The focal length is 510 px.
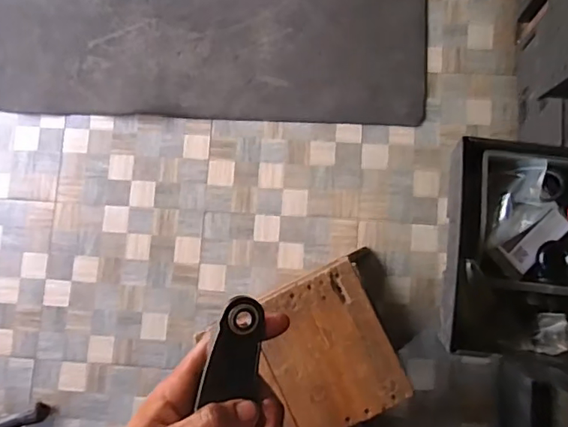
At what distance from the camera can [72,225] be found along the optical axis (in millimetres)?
1381

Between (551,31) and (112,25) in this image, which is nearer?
(551,31)

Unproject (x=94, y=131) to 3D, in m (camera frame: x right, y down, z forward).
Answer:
(-0.499, -0.223, 1.388)

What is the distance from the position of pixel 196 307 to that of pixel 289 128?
51.1 centimetres

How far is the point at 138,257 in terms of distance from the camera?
1347mm

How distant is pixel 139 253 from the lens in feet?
4.426

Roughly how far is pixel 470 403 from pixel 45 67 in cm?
139.4

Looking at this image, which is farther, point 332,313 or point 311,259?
point 311,259

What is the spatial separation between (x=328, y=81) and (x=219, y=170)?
0.368m

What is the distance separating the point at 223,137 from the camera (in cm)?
136.0

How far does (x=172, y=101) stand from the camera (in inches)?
53.77

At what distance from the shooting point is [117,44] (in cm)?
138.8

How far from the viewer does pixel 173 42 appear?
1369 millimetres

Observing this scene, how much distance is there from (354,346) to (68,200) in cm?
88.2

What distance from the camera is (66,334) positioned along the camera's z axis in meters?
1.374

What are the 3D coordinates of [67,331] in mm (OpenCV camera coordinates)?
(-547, 294, 1376)

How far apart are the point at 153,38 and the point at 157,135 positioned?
0.858ft

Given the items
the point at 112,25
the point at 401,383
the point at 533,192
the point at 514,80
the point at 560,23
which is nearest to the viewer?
the point at 560,23

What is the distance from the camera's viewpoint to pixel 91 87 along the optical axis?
1385 mm

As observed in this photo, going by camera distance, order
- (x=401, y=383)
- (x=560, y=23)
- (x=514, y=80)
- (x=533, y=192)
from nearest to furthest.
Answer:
1. (x=560, y=23)
2. (x=533, y=192)
3. (x=401, y=383)
4. (x=514, y=80)

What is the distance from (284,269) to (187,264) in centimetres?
24.8

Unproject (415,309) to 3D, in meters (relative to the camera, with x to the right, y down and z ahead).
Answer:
(0.331, 0.235, 1.281)

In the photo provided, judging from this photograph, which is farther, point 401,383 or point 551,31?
point 401,383
